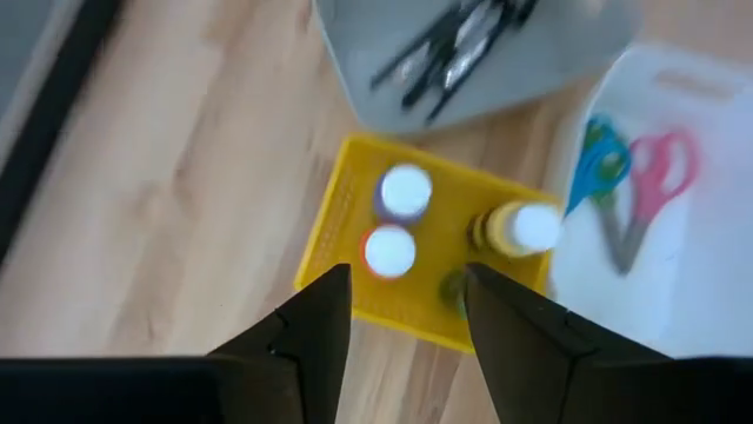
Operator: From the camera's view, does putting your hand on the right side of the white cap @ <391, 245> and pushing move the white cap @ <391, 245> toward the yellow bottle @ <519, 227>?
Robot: no
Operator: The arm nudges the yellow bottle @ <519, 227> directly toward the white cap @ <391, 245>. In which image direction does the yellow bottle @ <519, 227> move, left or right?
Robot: left
